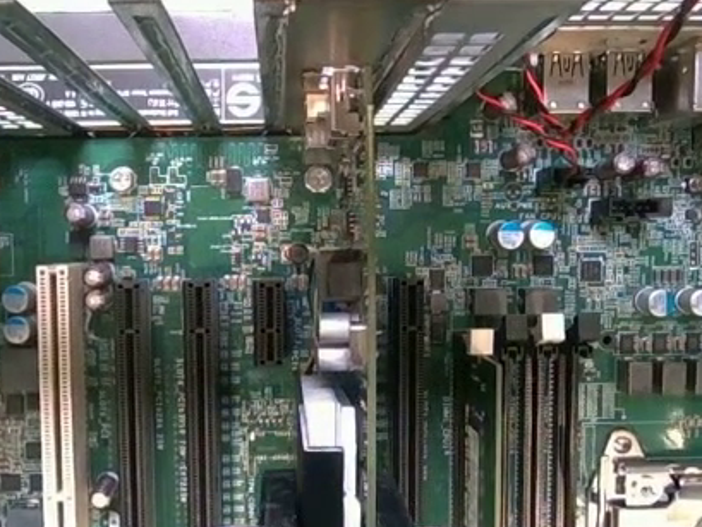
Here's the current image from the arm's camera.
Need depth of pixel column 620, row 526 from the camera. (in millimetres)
approximately 212 millimetres

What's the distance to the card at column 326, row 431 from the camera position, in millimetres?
approximately 140 millimetres

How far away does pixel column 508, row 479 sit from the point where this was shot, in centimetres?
approximately 21.0 centimetres

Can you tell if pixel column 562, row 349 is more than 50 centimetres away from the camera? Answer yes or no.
no

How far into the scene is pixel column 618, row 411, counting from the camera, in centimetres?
approximately 21.5 centimetres

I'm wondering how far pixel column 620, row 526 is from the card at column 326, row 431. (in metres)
approximately 0.121 metres

